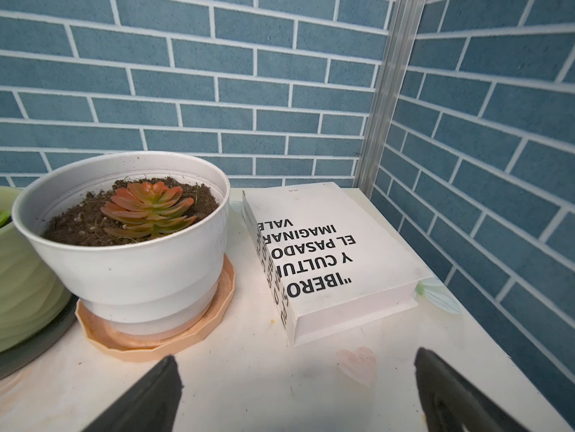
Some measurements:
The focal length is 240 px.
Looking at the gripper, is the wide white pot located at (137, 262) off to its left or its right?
left
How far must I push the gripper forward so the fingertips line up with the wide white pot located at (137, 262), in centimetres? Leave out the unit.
5.7
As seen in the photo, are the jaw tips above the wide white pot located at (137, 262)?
no
